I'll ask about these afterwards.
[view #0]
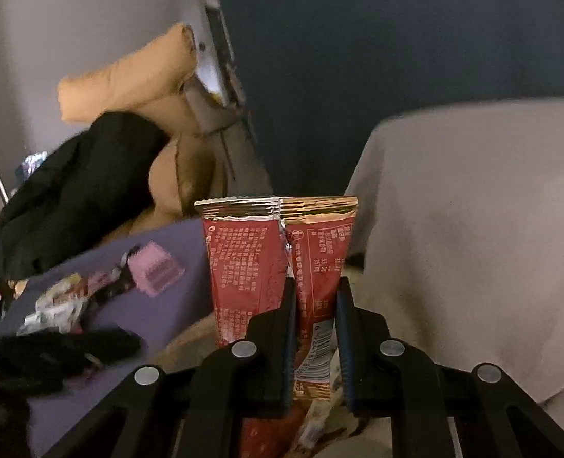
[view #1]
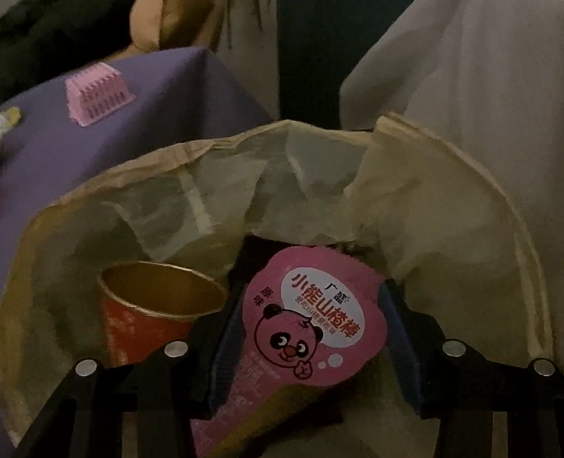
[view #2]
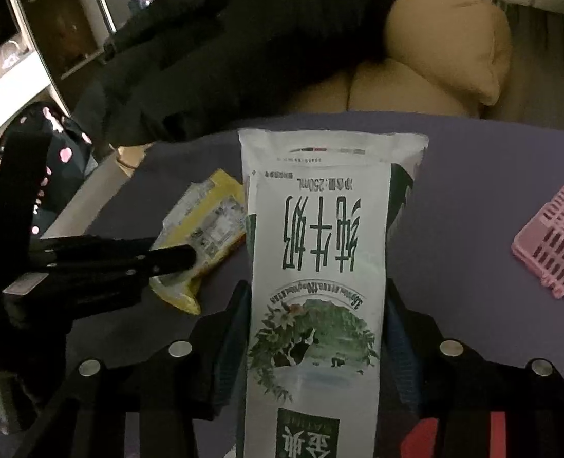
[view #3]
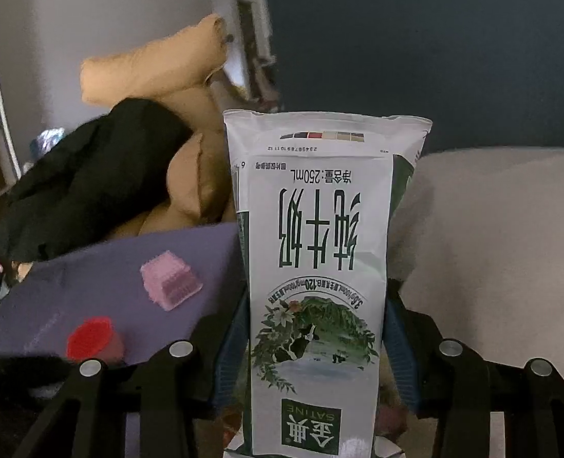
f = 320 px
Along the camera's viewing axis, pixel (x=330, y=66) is 320 mm out.
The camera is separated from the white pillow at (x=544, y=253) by 129 mm.
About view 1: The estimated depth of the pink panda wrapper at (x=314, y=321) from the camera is 106 mm.
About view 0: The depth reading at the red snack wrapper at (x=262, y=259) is 122 mm.
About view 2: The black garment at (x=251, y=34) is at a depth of 384 mm.
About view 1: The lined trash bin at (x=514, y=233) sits 73 mm from the camera.
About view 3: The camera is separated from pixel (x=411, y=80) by 300 mm.
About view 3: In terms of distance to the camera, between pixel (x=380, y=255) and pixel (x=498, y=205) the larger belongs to pixel (x=498, y=205).
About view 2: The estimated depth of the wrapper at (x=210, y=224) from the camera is 238 mm.
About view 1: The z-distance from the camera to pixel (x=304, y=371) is 100 mm.
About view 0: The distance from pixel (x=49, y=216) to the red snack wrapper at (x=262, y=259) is 798 mm.
